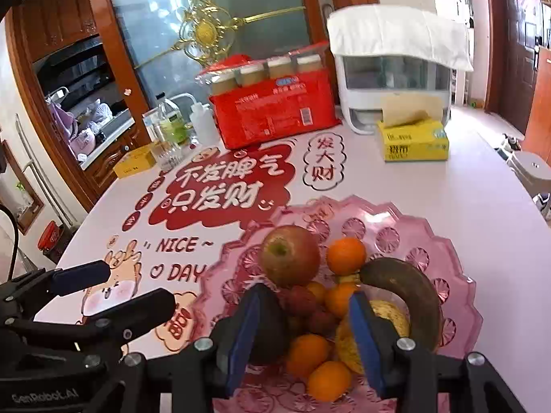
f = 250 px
[request] Is the red apple at <289, 255> too wide for the jaws at an opening of 30 mm?
[reply] Yes.
[request] right or left: where does the red apple at <289, 255> have to go to get to the brown banana at <408, 282>?
[reply] Right.
